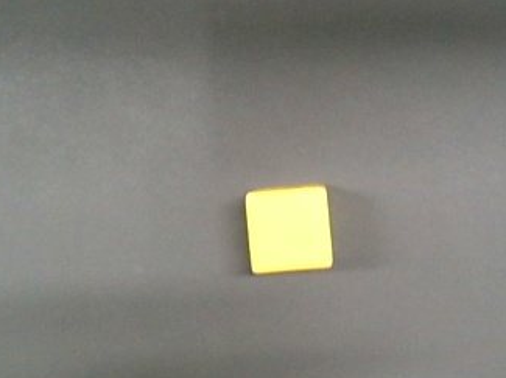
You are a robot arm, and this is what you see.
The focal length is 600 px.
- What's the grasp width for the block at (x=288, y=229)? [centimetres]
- 5.0 centimetres
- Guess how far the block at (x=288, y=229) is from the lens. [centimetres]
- 37.1 centimetres
